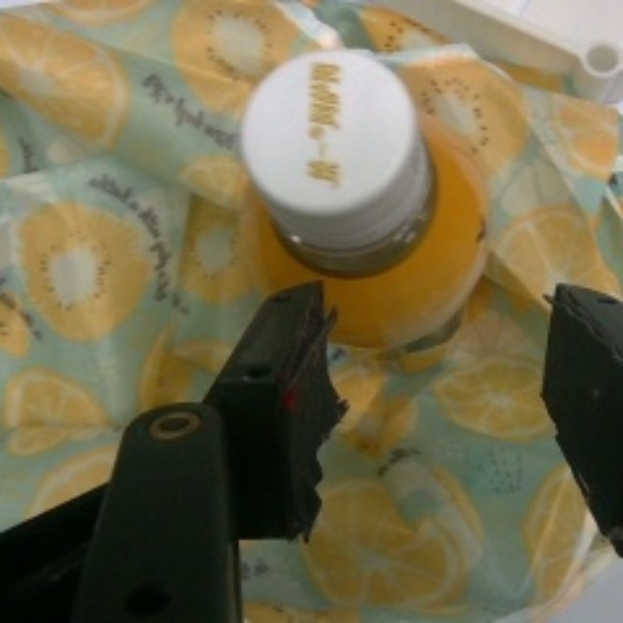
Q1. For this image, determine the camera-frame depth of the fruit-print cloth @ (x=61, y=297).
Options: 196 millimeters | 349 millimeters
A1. 196 millimeters

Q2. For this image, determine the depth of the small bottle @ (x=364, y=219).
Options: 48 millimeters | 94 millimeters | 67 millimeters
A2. 94 millimeters

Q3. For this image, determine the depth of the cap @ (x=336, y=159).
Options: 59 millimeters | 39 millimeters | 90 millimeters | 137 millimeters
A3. 90 millimeters

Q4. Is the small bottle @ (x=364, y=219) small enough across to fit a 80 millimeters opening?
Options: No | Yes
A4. Yes

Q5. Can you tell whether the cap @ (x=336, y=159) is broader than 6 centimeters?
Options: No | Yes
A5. No

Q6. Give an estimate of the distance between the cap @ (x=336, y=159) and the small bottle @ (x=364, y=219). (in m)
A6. 0.011 meters

